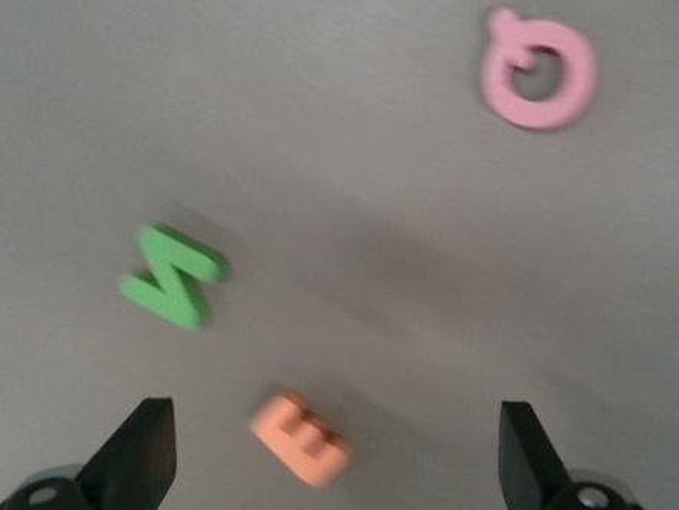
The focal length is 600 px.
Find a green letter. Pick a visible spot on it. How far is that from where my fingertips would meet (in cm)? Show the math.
Where the fingertips would meet: pixel (336, 437), depth ≈ 16.4 cm
Green letter: pixel (174, 274), depth ≈ 21.6 cm
Forward = object depth − fingertip depth = 21.6 − 16.4 = 5.2 cm
Right of the fingertips ≈ -6.2 cm
Down from the fingertips ≈ -4.0 cm
Total distance = √(forward² + right² + down²) = √(5.2² + (-6.2)² + (-4.0)²) = 9.0 cm
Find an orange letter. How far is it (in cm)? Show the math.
Location: (300, 438)
Opposite edges: (266, 403), (337, 474)
Size in pixels = √((337 − 266)² + (474 − 403)²) = 100 px
Real size ≈ 3.7 cm
Depth = focal length × real size ÷ size in pixels = 600 × 3.7 ÷ 100 = 22.2 cm
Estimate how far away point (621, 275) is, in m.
0.195
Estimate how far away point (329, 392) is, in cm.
22.0
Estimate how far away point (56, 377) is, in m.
0.240
